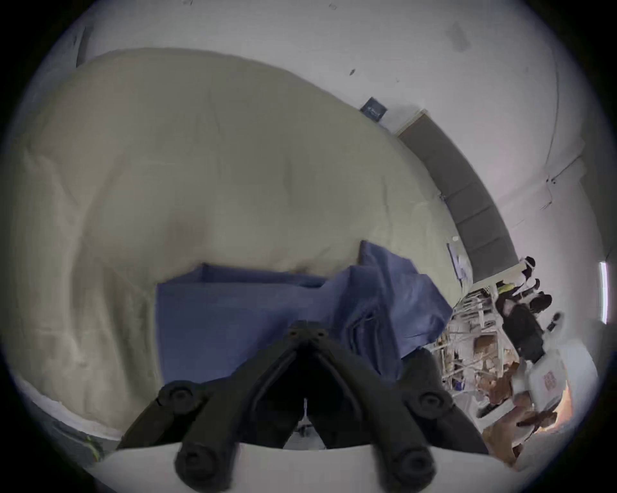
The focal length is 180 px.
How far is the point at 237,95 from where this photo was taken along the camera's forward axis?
0.273 meters

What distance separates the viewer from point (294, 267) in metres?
0.195

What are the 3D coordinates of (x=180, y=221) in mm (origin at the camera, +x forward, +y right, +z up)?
(141, -119, 24)

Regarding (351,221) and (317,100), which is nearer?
(351,221)

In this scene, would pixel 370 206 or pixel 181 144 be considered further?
pixel 370 206

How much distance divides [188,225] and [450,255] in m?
0.830

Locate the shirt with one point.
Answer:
(234, 316)

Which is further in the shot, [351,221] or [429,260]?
[429,260]

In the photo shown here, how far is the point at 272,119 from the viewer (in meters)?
0.291

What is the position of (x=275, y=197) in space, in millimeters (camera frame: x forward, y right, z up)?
(217, -42, 62)

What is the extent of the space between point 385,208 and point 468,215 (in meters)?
0.767

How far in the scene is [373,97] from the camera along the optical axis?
34.06 inches

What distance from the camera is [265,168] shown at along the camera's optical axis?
228 mm

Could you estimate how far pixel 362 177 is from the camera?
1.249 feet

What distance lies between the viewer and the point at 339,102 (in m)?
0.716

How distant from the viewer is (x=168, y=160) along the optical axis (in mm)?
151

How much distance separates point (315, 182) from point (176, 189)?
197 millimetres

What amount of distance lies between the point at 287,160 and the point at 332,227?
0.408 feet
